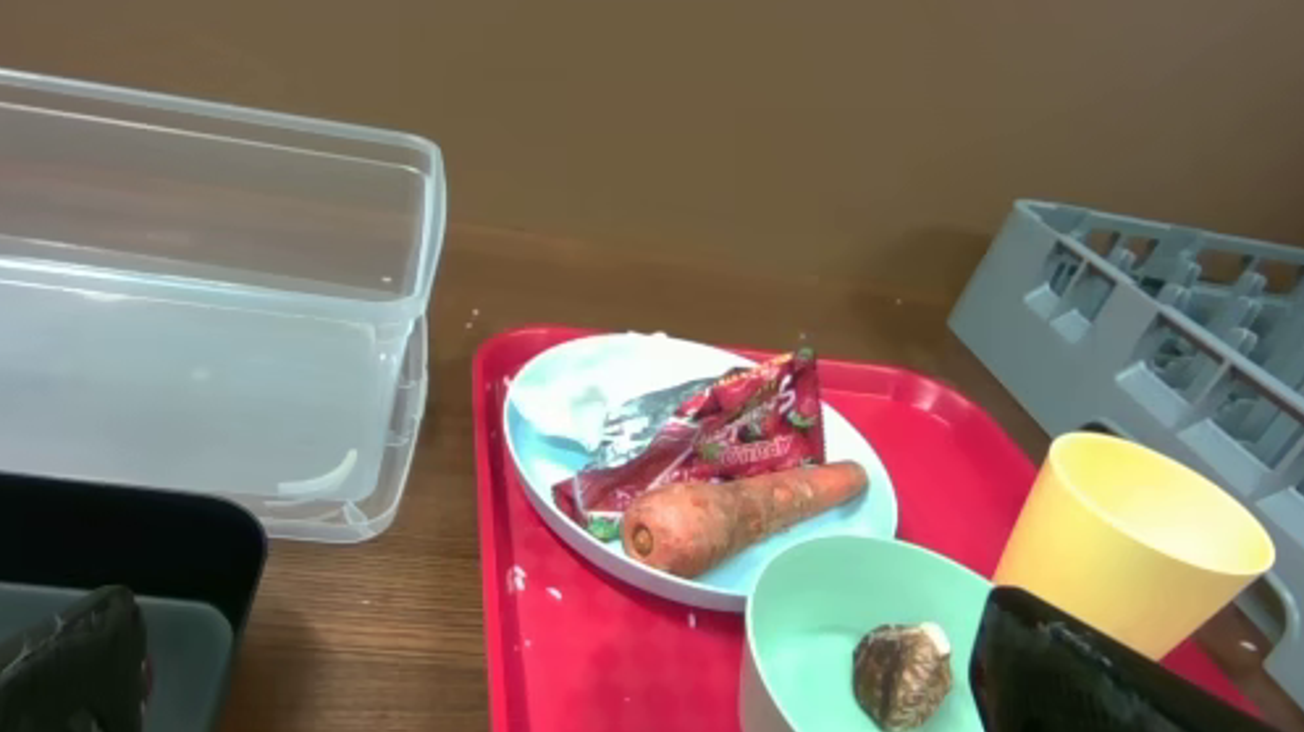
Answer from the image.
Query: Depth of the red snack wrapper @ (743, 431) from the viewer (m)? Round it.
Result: ~0.38 m
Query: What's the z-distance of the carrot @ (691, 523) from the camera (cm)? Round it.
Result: ~32 cm
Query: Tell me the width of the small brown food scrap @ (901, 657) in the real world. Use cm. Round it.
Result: ~3 cm
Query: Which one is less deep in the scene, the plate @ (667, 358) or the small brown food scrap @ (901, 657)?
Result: the small brown food scrap
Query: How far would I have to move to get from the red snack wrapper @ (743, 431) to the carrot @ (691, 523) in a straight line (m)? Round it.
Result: ~0.07 m
